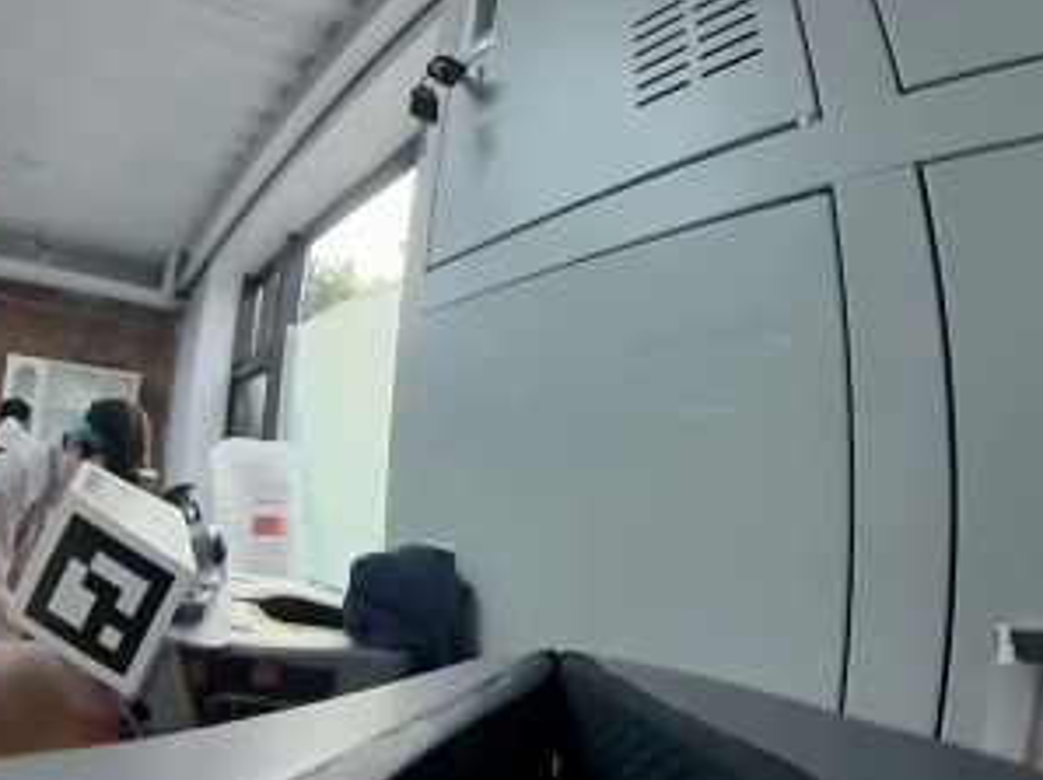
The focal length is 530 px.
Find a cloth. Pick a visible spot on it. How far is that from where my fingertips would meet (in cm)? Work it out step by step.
Where the fingertips would meet: at (533, 651), depth ≈ 10.7 cm
Cloth: at (407, 603), depth ≈ 26.3 cm
Forward = object depth − fingertip depth = 26.3 − 10.7 = 15.6 cm
Right of the fingertips ≈ -7.6 cm
Down from the fingertips ≈ 5.3 cm
Total distance = √(forward² + right² + down²) = √(15.6² + (-7.6)² + 5.3²) = 18.1 cm
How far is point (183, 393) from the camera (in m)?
3.258
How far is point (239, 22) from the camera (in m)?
1.601
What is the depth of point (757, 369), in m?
0.187
